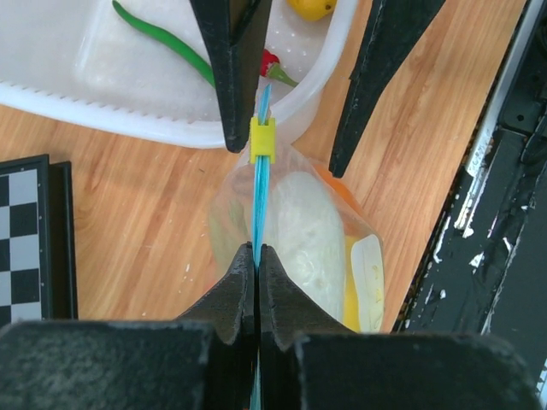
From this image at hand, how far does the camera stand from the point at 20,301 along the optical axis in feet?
1.233

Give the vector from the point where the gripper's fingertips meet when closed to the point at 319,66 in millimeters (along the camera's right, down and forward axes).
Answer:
(36, -109, 93)

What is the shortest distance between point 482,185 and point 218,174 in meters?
0.261

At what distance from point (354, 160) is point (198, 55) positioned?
20.4cm

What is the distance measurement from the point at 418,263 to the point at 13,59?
0.431 metres

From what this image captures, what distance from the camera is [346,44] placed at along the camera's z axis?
0.392 meters

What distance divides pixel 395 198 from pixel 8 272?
0.410m

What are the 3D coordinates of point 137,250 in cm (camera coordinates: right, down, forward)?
(-15.1, 5.0, 40.2)

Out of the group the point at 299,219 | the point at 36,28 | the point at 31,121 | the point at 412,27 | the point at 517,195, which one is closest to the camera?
the point at 412,27

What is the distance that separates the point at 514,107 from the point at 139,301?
42.3cm

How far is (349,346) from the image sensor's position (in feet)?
0.110

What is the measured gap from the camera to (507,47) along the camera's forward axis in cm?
36.7

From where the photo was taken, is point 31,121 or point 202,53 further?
point 31,121

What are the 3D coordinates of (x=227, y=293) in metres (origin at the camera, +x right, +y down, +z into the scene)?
(-0.012, 0.022, 0.093)

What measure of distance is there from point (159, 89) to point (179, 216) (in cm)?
14.9

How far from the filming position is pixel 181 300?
1.270 feet

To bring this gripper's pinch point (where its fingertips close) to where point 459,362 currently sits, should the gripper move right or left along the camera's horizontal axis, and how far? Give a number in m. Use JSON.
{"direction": "right", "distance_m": 0.023}

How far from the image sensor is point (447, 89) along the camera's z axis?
0.370m

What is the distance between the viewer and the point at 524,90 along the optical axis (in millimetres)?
354

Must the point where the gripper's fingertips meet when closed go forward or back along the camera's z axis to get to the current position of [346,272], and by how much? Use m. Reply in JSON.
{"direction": "forward", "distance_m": 0.040}

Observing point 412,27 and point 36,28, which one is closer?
point 412,27

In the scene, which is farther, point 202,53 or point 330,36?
point 202,53

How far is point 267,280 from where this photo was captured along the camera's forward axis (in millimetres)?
102

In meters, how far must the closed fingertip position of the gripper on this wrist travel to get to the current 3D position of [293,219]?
0.036

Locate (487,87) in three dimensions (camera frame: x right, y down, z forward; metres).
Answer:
(0.208, -0.114, 0.365)

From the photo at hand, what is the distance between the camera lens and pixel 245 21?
0.386 feet

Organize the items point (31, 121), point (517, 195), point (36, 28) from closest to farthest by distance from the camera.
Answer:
point (517, 195) → point (36, 28) → point (31, 121)
